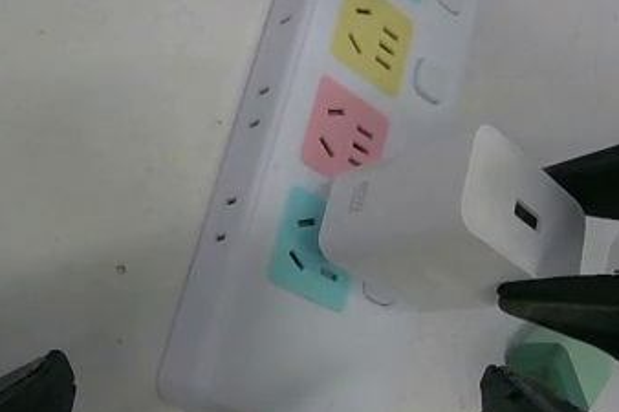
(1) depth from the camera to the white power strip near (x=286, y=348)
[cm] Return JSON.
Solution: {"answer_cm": 23.0}
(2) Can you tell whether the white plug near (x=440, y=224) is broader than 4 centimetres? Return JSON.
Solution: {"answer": true}
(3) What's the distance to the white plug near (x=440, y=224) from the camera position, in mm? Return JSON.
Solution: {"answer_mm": 182}
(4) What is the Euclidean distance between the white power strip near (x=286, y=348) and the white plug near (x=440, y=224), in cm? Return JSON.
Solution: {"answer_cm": 7.1}
